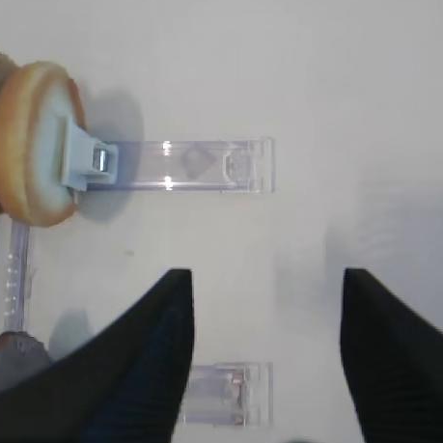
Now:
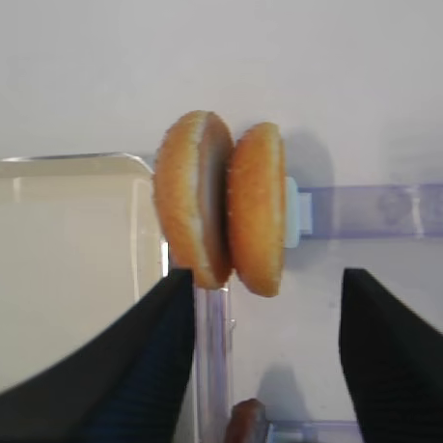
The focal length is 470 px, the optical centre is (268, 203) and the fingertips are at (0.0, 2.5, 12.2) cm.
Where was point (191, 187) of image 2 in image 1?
out of view
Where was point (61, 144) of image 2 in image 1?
out of view
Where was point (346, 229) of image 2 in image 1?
[148, 180]
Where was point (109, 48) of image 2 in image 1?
out of view
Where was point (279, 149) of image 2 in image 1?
[41, 78]
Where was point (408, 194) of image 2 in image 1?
[210, 150]
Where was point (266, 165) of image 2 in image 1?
[20, 89]
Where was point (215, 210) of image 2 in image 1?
out of view
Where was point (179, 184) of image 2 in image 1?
out of view
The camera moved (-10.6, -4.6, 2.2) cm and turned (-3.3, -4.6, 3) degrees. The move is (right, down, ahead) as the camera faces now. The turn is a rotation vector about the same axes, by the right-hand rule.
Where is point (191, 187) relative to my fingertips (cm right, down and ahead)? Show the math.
In image 1: out of view, so can't triangulate
Estimated depth: about 20.9 cm
Right of the camera = (x - centre x) * depth / focal length = (191 - 268) * 20.9 / 470 = -3.4 cm
Down from the camera = (y - centre y) * depth / focal length = (187 - 203) * 20.9 / 470 = -0.7 cm
From the fingertips = (right, down, depth) - fingertips = (-3.4, -0.7, 20.9) - (0.0, 2.5, 12.2) = (-3.4, -3.2, 8.7) cm
If I closed now, would that point be between the fingertips? no
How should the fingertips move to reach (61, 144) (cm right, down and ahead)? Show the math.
In image 1: out of view, so can't triangulate
Estimated depth: about 33.1 cm
Right of the camera = (x - centre x) * depth / focal length = (61 - 268) * 33.1 / 470 = -14.6 cm
Down from the camera = (y - centre y) * depth / focal length = (144 - 203) * 33.1 / 470 = -4.2 cm
From the fingertips = (right, down, depth) - fingertips = (-14.6, -4.2, 33.1) - (0.0, 2.5, 12.2) = (-14.6, -6.7, 20.9) cm
If I closed now, would that point be between the fingertips? no
